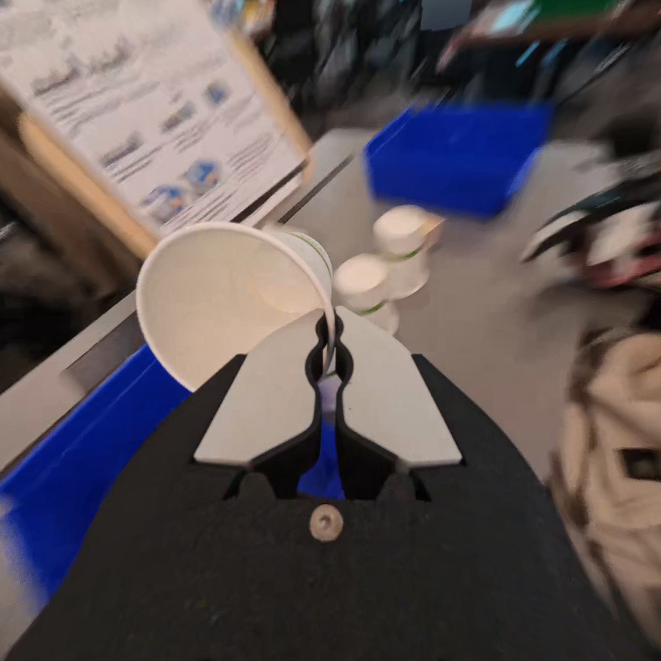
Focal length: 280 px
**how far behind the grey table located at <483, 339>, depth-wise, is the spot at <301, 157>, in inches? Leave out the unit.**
4.3

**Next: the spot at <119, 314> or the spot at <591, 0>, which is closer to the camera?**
spot at <119, 314>

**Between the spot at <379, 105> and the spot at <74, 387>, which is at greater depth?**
spot at <379, 105>

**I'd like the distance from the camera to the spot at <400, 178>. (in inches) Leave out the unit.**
22.0

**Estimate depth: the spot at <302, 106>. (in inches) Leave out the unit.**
116.6

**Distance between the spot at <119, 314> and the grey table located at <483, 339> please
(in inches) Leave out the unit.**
26.0

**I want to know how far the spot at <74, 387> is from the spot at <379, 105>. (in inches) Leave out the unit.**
139.8

